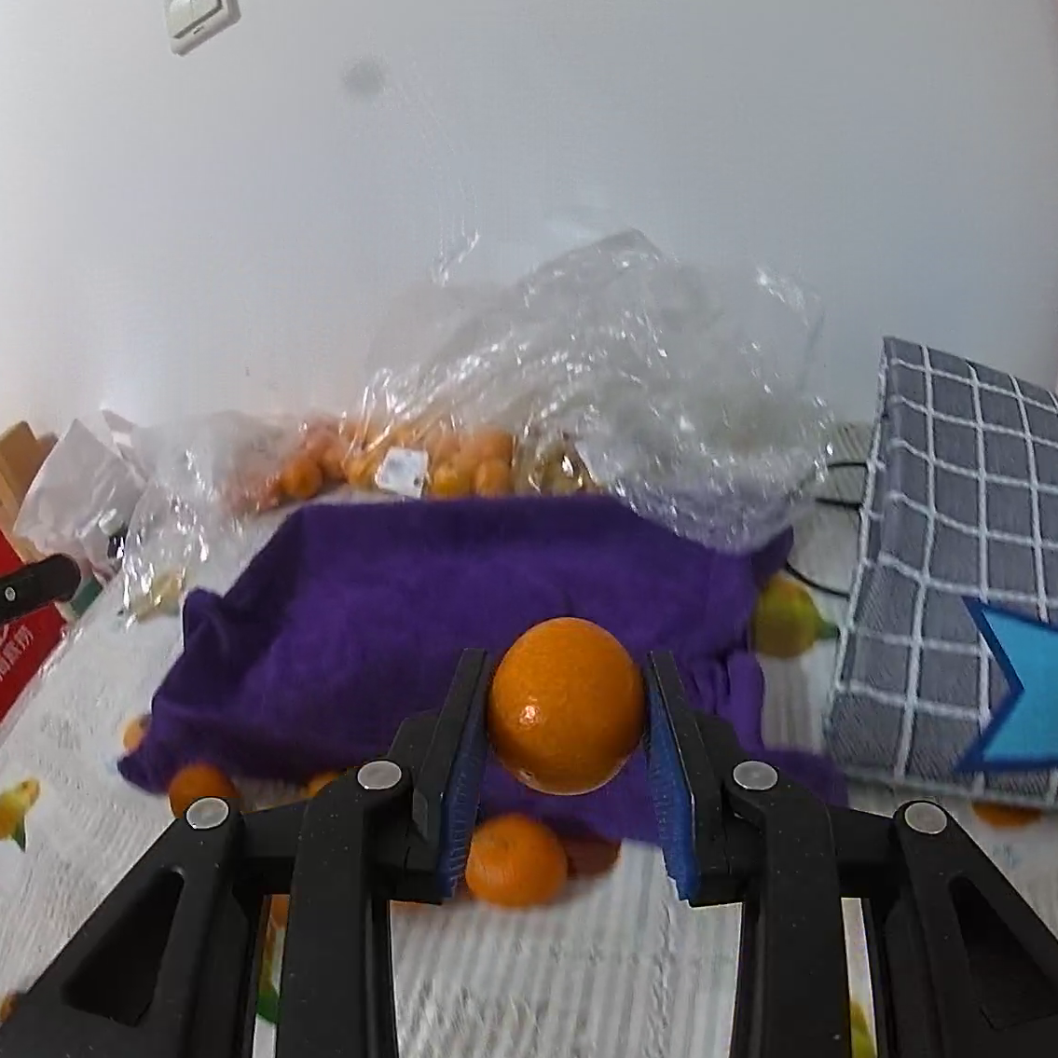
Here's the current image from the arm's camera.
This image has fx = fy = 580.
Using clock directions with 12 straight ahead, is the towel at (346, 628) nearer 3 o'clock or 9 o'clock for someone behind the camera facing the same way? 9 o'clock
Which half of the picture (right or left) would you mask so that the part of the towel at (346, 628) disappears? left
